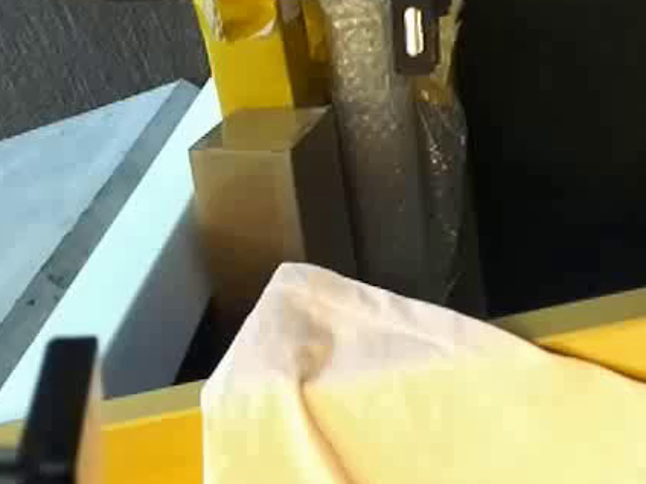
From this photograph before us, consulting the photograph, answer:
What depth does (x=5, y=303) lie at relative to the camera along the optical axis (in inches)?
35.48

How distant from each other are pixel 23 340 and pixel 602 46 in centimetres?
60.7

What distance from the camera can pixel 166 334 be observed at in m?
0.864

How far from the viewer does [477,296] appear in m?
1.164

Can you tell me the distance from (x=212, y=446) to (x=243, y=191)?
0.341 m

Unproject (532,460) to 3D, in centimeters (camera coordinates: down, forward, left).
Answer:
(11.1, 57.8, -10.5)

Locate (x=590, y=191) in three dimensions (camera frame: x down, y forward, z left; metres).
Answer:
(-0.050, 1.142, -0.263)

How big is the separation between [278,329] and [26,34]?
0.920m

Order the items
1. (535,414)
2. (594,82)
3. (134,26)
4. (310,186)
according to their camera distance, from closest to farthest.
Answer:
(535,414) < (310,186) < (594,82) < (134,26)

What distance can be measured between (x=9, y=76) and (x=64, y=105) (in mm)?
82

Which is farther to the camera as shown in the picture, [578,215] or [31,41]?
[31,41]

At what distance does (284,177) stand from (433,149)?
18.6cm

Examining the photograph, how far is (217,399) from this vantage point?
604mm

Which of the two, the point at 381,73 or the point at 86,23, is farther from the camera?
the point at 86,23

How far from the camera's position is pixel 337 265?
985mm

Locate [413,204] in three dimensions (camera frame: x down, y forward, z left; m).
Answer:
(-0.033, 1.007, -0.079)

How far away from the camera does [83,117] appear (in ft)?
4.652

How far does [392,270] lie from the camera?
1.037 m

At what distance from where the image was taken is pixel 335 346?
0.595 metres

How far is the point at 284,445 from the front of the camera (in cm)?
60.1

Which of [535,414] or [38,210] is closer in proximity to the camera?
[535,414]

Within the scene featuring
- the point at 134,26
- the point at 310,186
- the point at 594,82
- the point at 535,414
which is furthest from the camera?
the point at 134,26

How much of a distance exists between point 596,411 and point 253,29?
493 mm
